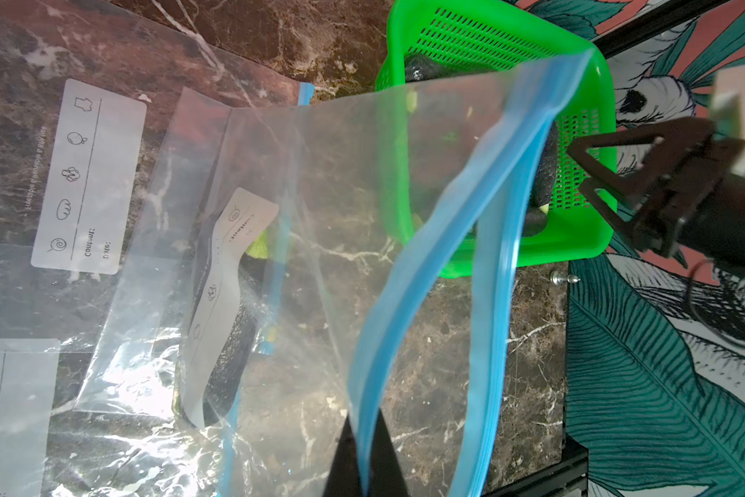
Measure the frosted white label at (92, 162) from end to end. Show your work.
Real size ≈ 13.9 cm
Opposite edges: (73, 270), (105, 90)
Size in the image = √((105 - 73)² + (270 - 90)²) = 183 px
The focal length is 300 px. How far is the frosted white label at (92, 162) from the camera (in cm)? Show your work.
Depth = focal length × real size / size in the image = 300 × 13.9 / 183 = 22.8 cm
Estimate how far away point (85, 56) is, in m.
0.24
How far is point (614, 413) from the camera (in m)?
0.54
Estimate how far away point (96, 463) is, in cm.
24.2
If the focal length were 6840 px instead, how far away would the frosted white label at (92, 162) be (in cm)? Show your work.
Depth = focal length × real size / size in the image = 6840 × 13.9 / 183 = 519.5 cm
